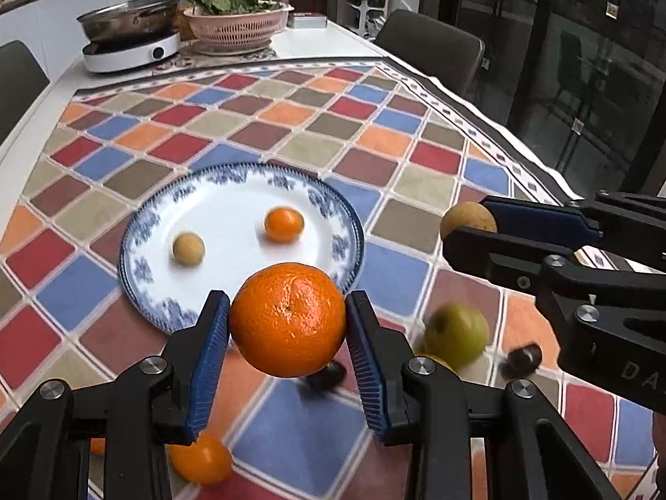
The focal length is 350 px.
the small orange at (289,308) width, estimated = 3.7 centimetres
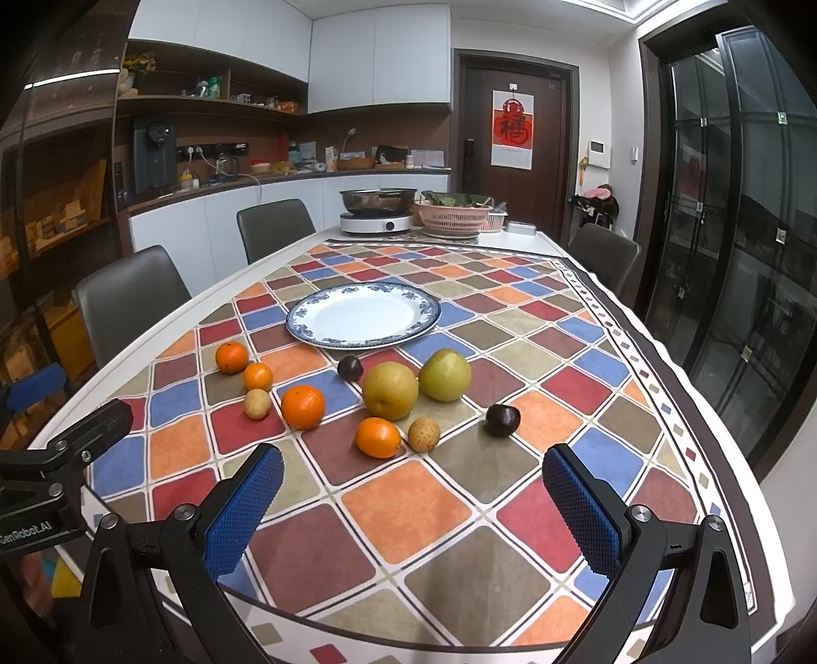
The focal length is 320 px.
the smaller orange at (376,436) width, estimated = 3.5 centimetres
